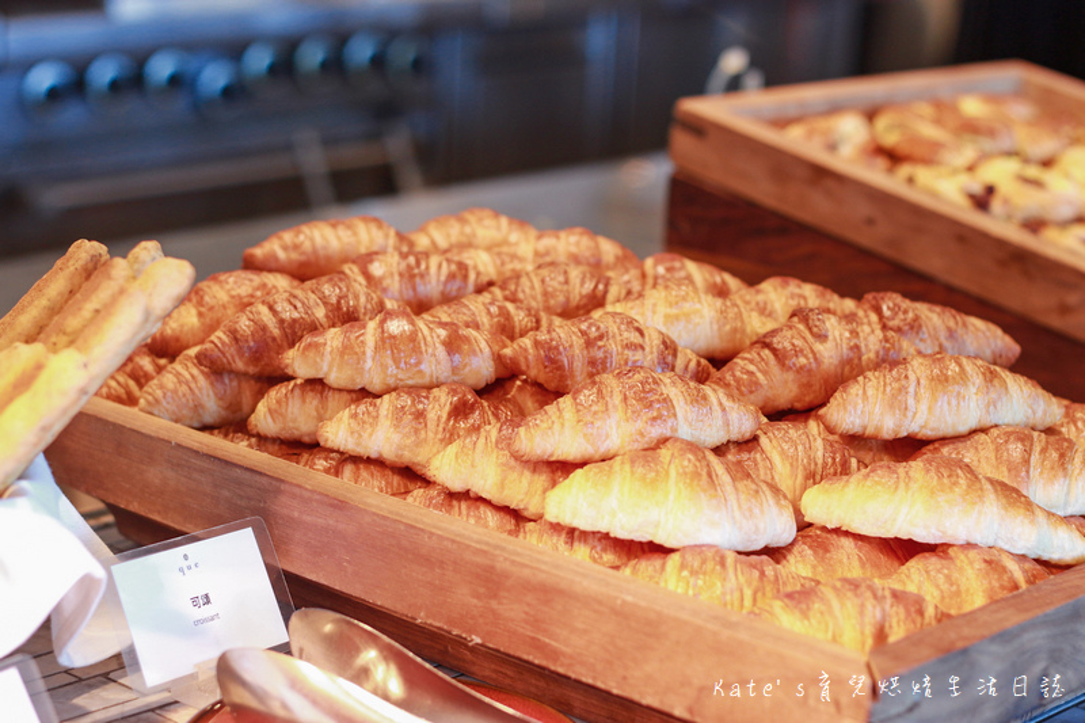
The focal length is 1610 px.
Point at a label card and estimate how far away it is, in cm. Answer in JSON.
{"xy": [201, 601], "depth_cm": 77.0}
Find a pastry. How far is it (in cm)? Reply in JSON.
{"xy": [673, 499], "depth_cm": 74.9}
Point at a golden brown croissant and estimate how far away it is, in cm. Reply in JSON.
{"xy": [631, 418], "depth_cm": 78.9}
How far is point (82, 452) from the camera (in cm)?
88.3
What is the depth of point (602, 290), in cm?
95.3
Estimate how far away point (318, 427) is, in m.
0.856
